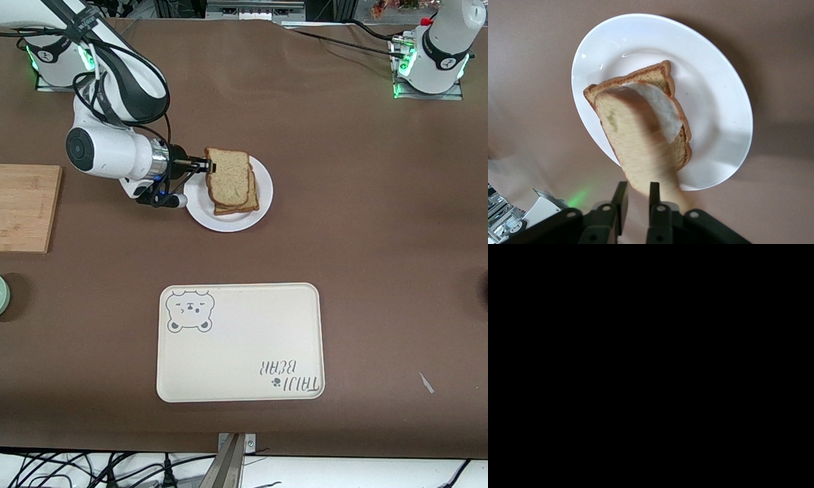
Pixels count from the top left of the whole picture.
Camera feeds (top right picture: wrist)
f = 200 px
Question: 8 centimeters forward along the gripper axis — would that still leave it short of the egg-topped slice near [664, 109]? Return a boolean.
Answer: False

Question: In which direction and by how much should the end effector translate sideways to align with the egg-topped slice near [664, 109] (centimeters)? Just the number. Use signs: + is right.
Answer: 2.3

